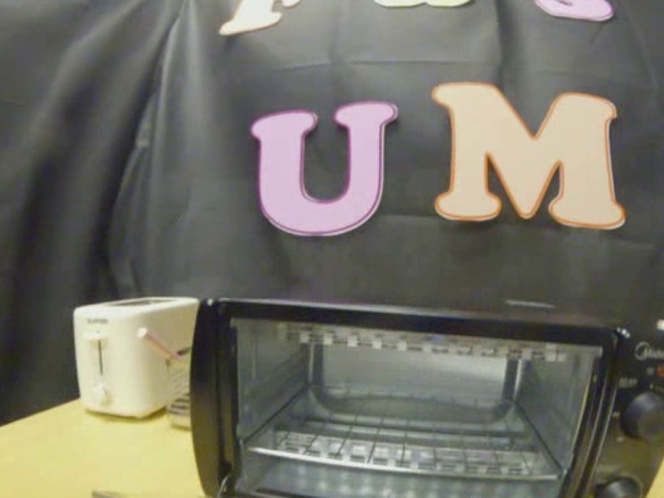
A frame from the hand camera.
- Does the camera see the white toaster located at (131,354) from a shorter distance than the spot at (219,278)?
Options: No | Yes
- Yes
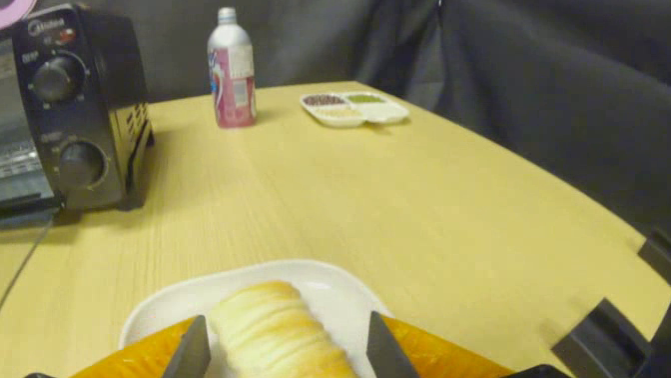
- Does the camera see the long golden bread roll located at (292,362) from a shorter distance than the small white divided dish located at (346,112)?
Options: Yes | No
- Yes
